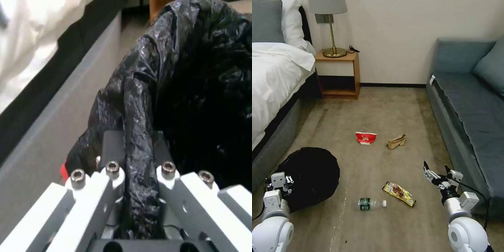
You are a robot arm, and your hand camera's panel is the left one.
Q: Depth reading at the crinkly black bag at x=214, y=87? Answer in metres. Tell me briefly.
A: Depth: 0.177 m.
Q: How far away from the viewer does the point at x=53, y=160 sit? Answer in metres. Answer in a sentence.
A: The point at x=53, y=160 sits about 0.452 m away.
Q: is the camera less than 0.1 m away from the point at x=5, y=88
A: no
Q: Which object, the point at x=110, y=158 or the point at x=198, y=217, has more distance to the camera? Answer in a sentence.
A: It's the point at x=110, y=158.
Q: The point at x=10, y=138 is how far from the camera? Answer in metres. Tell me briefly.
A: Looks like 0.332 m.
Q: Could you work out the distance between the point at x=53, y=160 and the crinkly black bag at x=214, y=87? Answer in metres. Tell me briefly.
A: approx 0.410 m
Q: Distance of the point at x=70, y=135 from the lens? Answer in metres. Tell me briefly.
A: Depth: 0.505 m.
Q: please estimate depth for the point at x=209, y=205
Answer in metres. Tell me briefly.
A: Estimated at 0.071 m.
